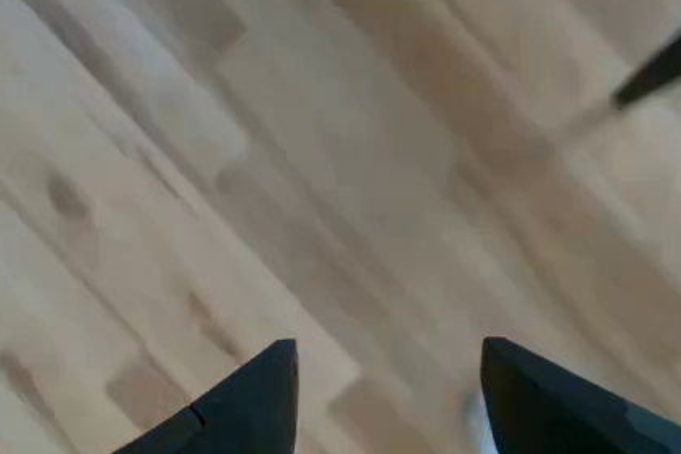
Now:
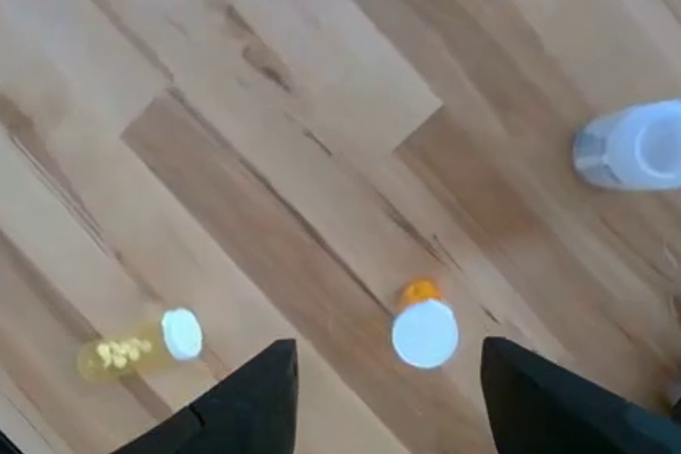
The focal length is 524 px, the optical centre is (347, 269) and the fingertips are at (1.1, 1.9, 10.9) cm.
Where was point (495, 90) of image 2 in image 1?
[403, 365]
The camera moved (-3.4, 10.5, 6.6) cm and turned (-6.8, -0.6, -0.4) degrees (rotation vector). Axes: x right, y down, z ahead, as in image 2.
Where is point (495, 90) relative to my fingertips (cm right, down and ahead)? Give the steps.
In image 1: (403, 365)
Lens distortion: small
Without the rotation = (403, 365) rotated by (6.8, 0.6, 0.4) degrees = (407, 302)
Disparity in y = 302 - 90 = 212 px
Pixels from centre = 302 - 269 = 33 px
Depth = (focal length * move down - pixels from centre * move ahead) / disparity = (524 * 10.5 - 33 * 6.6) / 212 = (5502 - 217.8) / 212 = 5284.2 / 212 = 24.9 cm
Right of the camera = (x - centre x) * depth / focal length = (495 - 347) * 24.9 / 524 = 7.0 cm
Down from the camera = (y - centre y) * depth / focal length = (90 - 269) * 24.9 / 524 = -8.5 cm
Offset = (right, down, depth) - fingertips = (7.0, -8.5, 24.9) - (1.1, 1.9, 10.9) = (5.9, -10.4, 14.0) cm
Between the fingers? no
